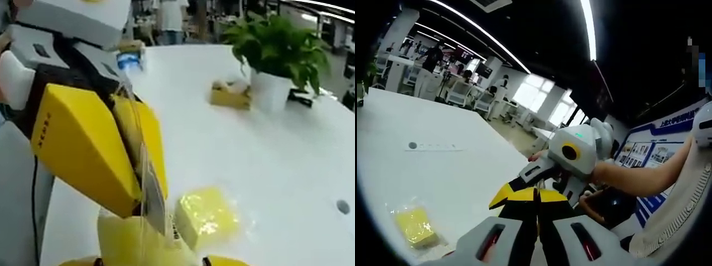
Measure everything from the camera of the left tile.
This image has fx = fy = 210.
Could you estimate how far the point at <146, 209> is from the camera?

roughly 55 millimetres

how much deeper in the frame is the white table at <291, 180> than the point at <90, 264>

roughly 336 millimetres

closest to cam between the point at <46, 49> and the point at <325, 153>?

the point at <46, 49>

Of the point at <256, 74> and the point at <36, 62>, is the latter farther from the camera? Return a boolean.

false

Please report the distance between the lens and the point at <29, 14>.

roughly 95 millimetres

